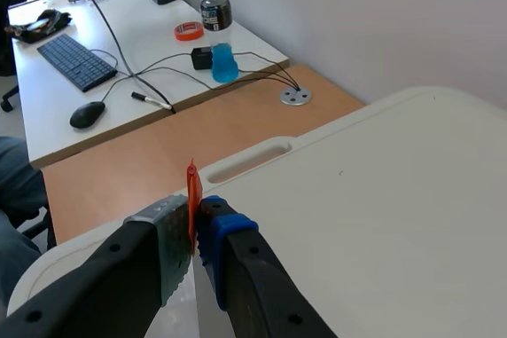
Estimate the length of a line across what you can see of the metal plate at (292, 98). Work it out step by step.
Physical size ≈ 7.2 cm
Edge pixels: (280, 96), (311, 96)
Size in the image = 311 - 280 = 31 px
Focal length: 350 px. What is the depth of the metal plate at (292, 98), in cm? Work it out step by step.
Depth = focal length * physical size / size in the image = 350 * 7.2 / 31 = 81.3 cm
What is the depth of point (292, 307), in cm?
6.8
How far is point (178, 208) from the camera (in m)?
0.117
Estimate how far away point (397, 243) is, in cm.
29.5
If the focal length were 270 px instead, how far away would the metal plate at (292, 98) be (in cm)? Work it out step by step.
Depth = focal length * physical size / size in the image = 270 * 7.2 / 31 = 62.7 cm
